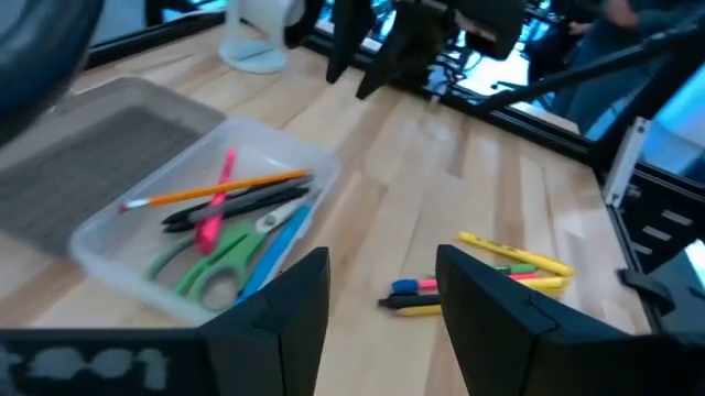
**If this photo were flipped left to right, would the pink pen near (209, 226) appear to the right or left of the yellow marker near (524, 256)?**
right

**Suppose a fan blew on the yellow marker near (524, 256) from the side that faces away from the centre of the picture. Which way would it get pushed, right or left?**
left

